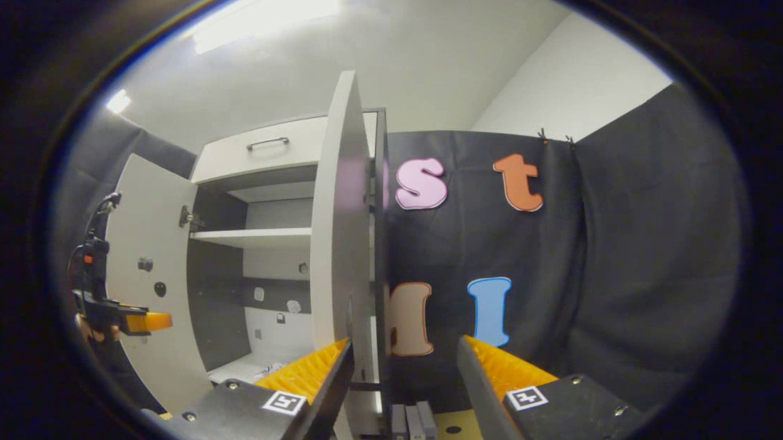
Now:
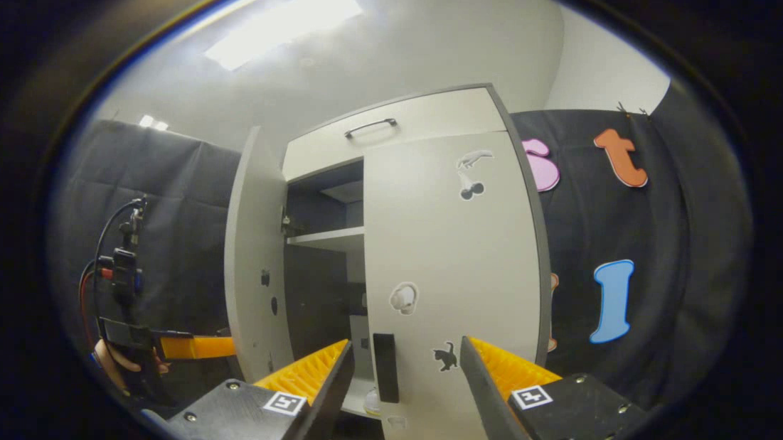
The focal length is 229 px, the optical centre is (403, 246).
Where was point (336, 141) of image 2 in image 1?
[240, 151]
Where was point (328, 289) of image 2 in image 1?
[223, 282]
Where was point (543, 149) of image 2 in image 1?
[438, 169]
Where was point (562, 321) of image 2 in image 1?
[436, 328]
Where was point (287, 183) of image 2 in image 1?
[197, 183]
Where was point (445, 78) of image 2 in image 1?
[384, 87]
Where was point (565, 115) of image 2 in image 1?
[476, 137]
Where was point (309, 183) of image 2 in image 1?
[216, 185]
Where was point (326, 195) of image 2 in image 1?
[232, 196]
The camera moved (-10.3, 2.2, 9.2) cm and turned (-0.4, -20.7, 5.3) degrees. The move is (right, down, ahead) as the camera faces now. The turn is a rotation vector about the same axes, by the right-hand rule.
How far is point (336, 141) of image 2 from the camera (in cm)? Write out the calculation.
Match in image 1: (240, 151)
Lens distortion: too large to triangulate
Depth ≈ 44.8 cm
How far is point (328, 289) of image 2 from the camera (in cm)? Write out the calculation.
Match in image 1: (223, 282)
Lens distortion: too large to triangulate
Depth ≈ 61.5 cm
